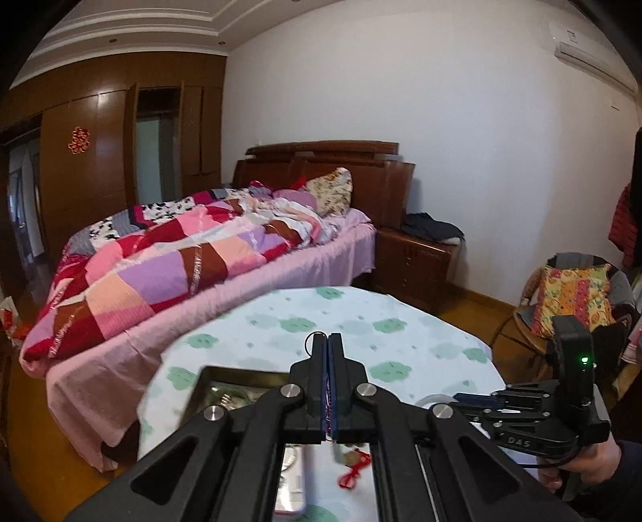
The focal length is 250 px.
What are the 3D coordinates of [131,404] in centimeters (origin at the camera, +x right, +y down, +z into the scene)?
(-65.2, 43.5, 56.1)

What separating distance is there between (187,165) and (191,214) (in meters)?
2.15

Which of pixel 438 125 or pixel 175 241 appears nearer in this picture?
pixel 175 241

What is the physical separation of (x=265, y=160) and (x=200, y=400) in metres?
2.52

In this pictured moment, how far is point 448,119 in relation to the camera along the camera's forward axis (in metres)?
1.33

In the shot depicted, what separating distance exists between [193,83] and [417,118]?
2.87 meters

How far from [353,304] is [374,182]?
134.0 centimetres

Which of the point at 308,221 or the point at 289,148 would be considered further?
the point at 289,148

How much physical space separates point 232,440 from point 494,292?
1.99 m

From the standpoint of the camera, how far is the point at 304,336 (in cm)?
45.4

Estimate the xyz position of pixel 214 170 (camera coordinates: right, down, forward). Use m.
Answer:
(-1.560, -1.518, 3.036)

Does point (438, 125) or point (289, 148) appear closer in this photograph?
point (438, 125)

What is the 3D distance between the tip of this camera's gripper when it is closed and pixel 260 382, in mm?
250

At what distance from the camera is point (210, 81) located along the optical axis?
2354 millimetres

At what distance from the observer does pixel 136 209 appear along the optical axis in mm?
1537

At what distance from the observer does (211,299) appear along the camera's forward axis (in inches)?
32.89

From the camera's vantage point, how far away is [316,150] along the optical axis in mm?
1930

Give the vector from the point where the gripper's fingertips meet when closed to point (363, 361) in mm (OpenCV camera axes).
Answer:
(68, 109, 270)

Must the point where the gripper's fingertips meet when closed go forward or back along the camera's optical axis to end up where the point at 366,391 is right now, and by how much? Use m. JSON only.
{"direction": "back", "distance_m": 0.053}

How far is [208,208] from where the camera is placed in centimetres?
124.2

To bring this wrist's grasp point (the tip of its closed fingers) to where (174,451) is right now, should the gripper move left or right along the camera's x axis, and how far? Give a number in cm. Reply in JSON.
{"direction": "left", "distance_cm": 4.1}

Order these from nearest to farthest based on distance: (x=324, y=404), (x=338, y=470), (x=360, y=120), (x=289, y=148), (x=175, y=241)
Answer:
(x=324, y=404), (x=338, y=470), (x=175, y=241), (x=360, y=120), (x=289, y=148)

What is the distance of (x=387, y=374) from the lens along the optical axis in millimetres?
373

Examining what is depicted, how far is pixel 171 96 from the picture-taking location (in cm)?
210.8

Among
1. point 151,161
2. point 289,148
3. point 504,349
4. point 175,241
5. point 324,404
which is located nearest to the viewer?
point 324,404

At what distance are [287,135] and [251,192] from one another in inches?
31.46

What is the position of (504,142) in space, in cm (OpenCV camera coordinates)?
(123.2, -91.3, 115.5)
